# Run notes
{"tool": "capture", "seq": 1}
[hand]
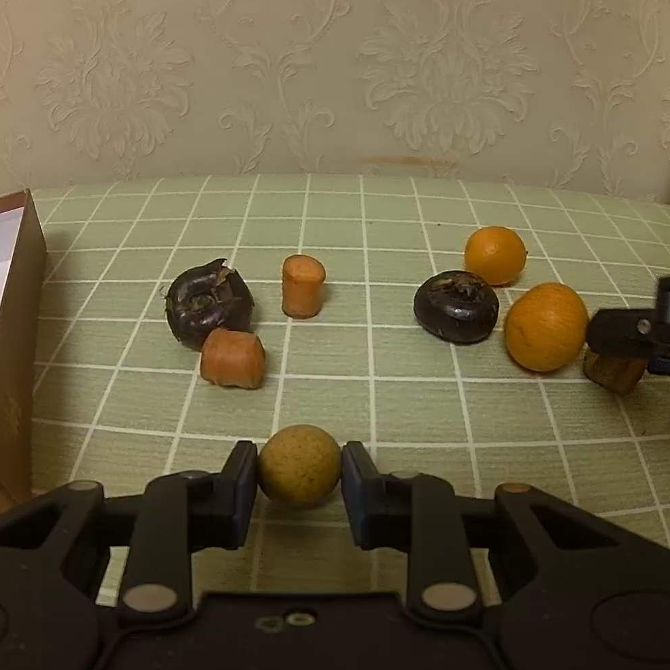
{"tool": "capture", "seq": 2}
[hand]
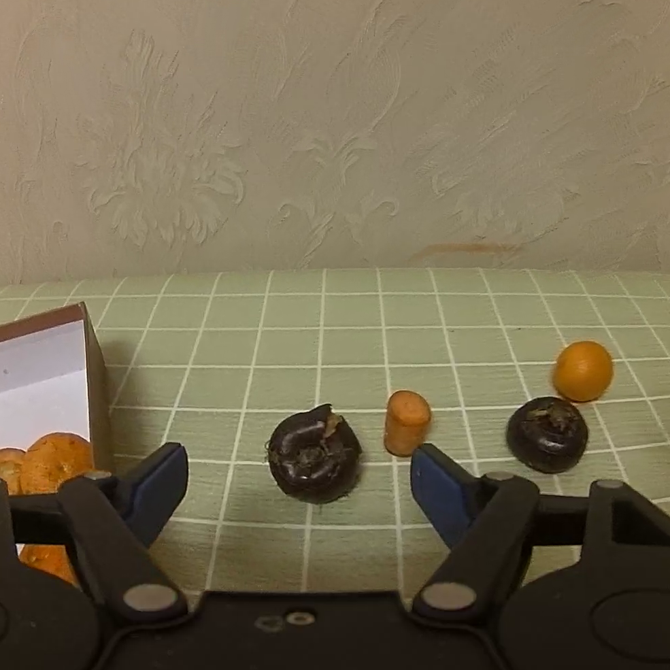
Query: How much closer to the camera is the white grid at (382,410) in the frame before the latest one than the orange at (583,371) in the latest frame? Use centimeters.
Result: 3.3 cm
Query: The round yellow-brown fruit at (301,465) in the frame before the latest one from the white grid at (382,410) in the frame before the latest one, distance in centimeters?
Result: 6.9 cm
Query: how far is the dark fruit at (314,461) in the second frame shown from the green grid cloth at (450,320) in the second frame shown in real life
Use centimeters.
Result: 14.6 cm
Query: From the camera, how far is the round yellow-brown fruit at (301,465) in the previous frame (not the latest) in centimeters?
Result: 13.2 cm
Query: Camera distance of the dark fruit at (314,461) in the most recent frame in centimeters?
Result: 19.9 cm
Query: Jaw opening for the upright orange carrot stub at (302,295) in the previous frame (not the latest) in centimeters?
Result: 1.9 cm
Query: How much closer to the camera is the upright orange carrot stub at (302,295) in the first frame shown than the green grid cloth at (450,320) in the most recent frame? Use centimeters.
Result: 7.3 cm
